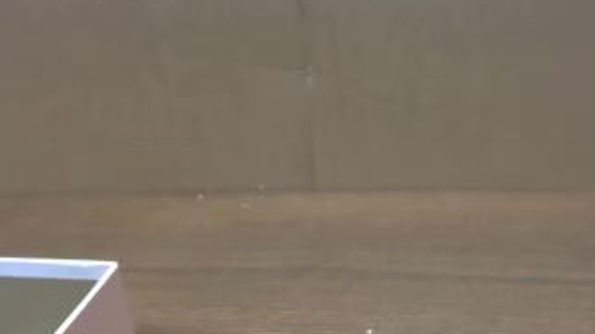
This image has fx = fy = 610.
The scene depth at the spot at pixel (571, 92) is 55.8 centimeters.
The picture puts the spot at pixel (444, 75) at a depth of 57.3 centimeters.
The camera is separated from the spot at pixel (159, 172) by 66.1 centimeters.
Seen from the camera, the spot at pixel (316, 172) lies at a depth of 63.1 centimeters.
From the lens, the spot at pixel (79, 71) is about 63.2 centimeters away.
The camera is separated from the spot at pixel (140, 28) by 60.5 centimeters.
